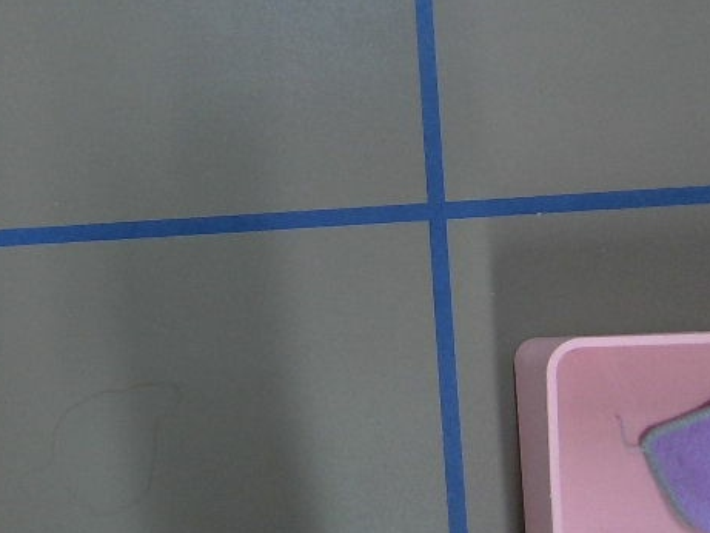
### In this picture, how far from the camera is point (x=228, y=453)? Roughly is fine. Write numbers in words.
sixteen inches

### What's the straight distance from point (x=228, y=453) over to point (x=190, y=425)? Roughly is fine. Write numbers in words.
one inch

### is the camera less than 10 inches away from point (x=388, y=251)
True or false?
false

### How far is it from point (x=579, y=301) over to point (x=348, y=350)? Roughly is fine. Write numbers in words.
five inches

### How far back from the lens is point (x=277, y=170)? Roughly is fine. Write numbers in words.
sixteen inches

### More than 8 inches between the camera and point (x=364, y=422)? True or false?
true

